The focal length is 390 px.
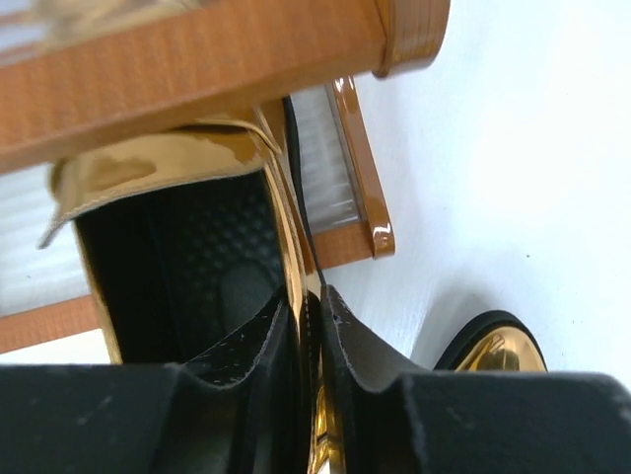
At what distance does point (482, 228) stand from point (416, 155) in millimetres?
57

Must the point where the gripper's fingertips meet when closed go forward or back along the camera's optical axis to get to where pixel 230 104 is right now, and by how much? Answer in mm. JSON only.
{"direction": "back", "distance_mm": 68}

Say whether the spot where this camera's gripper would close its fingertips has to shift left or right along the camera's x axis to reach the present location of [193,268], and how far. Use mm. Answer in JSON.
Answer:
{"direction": "left", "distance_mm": 63}

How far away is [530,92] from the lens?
22.6cm

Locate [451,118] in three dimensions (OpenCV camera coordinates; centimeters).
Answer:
(8.1, -7.2, 22.8)

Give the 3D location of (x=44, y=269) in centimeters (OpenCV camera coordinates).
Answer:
(-16.2, 1.7, 22.9)

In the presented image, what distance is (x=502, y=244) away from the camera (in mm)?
223

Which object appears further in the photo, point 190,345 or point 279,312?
point 190,345

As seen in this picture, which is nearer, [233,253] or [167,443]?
[167,443]

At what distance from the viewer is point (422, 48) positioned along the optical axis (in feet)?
0.246

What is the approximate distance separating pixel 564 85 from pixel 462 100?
2.37 inches

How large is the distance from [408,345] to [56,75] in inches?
7.99

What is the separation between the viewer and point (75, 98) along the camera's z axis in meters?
0.078

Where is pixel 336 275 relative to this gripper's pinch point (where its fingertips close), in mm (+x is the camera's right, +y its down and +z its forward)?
(16, 0, 78)

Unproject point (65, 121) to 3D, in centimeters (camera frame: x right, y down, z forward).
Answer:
(-5.1, -2.4, 7.8)

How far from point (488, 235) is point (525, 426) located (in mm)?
211

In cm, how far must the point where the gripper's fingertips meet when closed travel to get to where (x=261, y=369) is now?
7.6

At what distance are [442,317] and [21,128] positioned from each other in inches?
8.19

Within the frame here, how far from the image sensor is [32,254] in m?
0.230

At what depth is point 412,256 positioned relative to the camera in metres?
0.225

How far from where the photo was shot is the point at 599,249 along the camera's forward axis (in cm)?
22.0

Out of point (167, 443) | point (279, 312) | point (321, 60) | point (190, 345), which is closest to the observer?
point (167, 443)

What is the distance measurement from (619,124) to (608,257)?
0.078 metres

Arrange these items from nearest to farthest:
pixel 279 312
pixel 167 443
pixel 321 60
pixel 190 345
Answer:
pixel 167 443 → pixel 321 60 → pixel 279 312 → pixel 190 345

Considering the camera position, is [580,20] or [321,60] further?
[580,20]

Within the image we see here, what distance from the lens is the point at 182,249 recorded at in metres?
0.213

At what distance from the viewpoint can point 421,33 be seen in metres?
0.072
